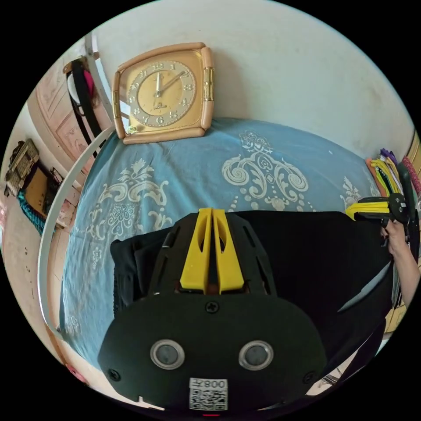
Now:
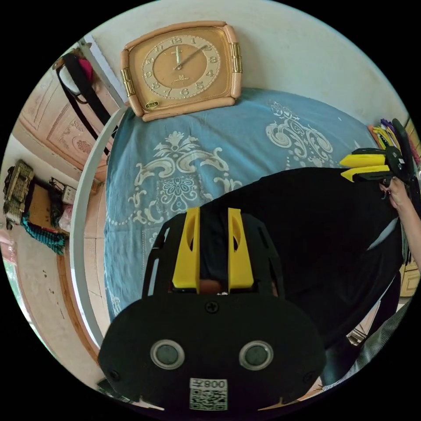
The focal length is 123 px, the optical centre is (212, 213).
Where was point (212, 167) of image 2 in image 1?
[151, 200]
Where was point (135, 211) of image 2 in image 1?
[90, 224]
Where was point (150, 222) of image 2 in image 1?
[97, 237]
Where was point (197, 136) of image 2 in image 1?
[154, 167]
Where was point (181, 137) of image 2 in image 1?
[143, 165]
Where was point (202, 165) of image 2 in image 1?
[145, 196]
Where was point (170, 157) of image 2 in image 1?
[127, 183]
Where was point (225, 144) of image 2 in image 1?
[172, 177]
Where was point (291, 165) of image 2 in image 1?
[238, 206]
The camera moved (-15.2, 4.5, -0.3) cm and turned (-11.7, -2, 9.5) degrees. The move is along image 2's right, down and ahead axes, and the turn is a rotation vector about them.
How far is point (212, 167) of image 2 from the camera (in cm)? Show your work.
Match in image 1: (151, 200)
Lens distortion: too large to triangulate
Depth: about 29.3 cm
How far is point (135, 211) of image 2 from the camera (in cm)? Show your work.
Match in image 1: (90, 224)
Lens distortion: too large to triangulate
Depth: about 28.6 cm
